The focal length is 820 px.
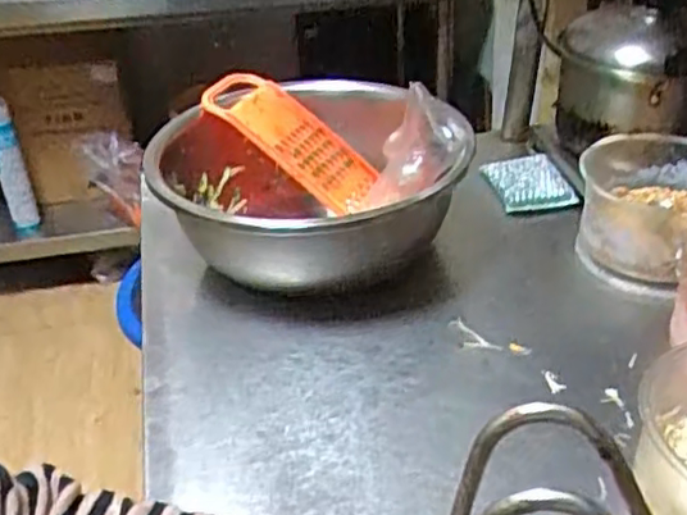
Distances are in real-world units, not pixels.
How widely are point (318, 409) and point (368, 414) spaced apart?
4.2cm

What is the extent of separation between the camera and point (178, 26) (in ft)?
6.796

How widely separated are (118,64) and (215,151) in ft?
4.242

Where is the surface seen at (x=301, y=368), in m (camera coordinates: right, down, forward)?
(-0.037, 0.099, 0.733)

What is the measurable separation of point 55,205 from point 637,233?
1779mm

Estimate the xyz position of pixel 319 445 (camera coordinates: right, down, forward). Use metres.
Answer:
(-0.019, 0.150, 0.653)

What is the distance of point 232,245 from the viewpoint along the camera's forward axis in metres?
0.756

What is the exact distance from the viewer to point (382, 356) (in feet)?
2.421

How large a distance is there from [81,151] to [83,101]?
21.0 cm

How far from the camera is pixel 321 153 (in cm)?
95.8

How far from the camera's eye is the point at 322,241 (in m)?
0.740

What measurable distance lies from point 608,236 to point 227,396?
417 mm

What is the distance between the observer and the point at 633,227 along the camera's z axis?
0.811 meters

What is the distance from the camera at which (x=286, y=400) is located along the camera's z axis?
700mm

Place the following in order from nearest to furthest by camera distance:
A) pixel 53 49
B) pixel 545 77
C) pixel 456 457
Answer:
pixel 456 457
pixel 545 77
pixel 53 49

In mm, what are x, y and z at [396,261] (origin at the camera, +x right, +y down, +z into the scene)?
(52, 4, 797)

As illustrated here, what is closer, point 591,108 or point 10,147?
point 591,108

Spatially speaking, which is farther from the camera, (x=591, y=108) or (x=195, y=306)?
(x=591, y=108)

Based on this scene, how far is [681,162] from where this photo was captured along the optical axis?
2.902 ft

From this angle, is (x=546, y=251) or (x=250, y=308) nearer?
(x=250, y=308)

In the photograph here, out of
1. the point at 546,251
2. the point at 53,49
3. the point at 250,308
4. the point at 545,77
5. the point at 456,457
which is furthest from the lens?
the point at 53,49

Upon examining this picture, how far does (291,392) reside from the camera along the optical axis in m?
0.706

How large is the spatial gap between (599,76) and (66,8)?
4.321 feet
